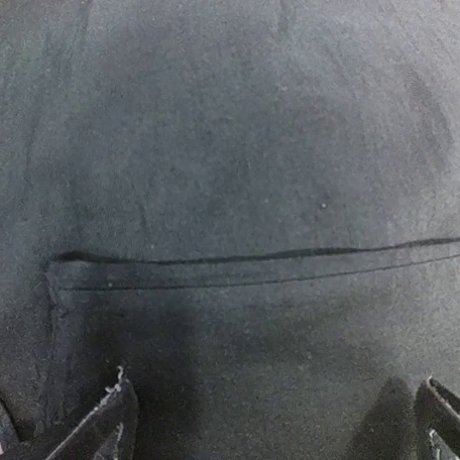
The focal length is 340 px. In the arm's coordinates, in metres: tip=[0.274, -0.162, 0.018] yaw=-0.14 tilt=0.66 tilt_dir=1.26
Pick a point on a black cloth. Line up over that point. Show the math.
Black cloth: at (289, 198)
Spot straight below the gripper: (275, 404)
Offset right in the picture ≈ 0.004 m
Offset up in the picture ≈ 0.063 m
Picture right, in the arm's axes = (cos(yaw), sin(yaw)) = (cos(-0.14), sin(-0.14)) = (0.990, -0.140)
Picture up, in the arm's axes = (-sin(yaw), cos(yaw)) = (0.140, 0.990)
Move = offset right × picture right + offset up × picture up = 0.004 × (0.990, -0.140) + 0.063 × (0.140, 0.990) = (0.013, 0.062) m
Target = tip + move = (0.274, -0.162) + (0.013, 0.062) = (0.287, -0.100) m
Length of the move = √(0.013² + 0.062²) = 0.063 m
Already lined up (within 0.02 m)? 0.063 ≥ 0.02, so no
